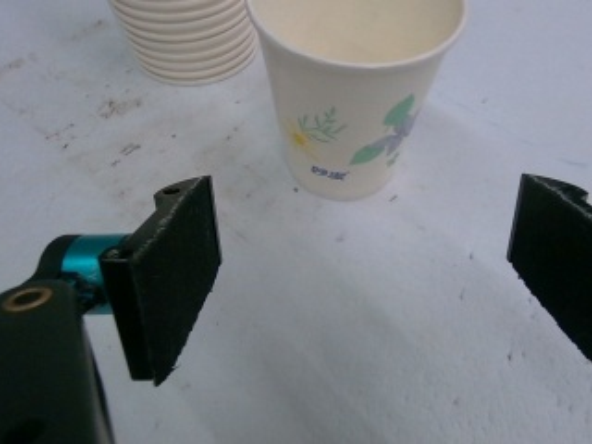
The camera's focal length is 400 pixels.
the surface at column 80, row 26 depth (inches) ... 9.9
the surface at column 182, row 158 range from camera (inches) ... 7.7
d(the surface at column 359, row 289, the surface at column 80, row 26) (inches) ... 9.1
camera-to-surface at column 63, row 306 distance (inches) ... 2.6
